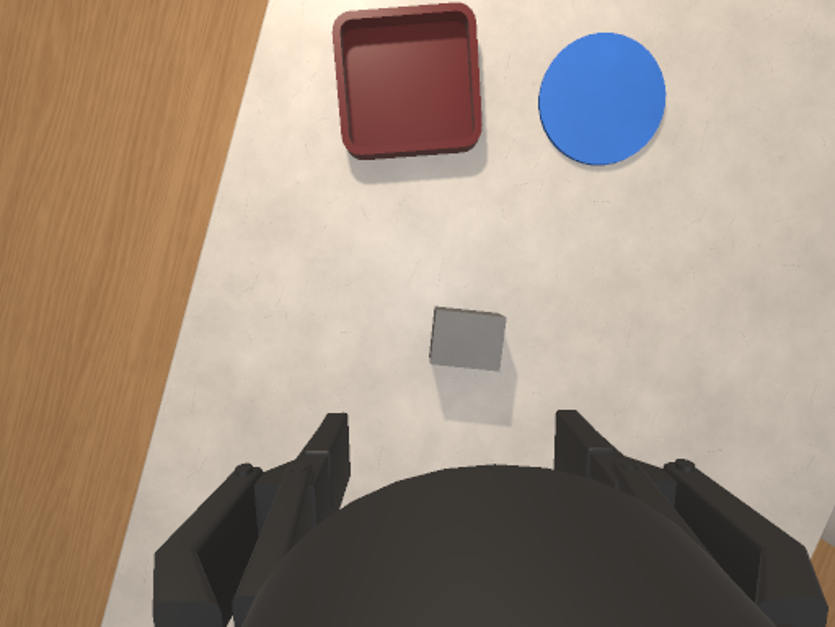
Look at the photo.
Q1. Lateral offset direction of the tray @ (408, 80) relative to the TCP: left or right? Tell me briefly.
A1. Left, no doubt.

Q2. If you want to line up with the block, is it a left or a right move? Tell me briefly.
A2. Right, judging by the image.

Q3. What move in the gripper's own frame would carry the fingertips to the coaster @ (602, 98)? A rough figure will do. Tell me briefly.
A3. 132 millimetres right, 192 millimetres up and 201 millimetres forward, gripper frame.

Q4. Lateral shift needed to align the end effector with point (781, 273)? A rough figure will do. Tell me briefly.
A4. My estimate is 290 millimetres right.

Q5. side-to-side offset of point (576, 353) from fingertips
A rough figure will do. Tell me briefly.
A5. Something like 121 millimetres right.

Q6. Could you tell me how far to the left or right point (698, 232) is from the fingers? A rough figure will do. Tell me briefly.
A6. Just about 218 millimetres right.

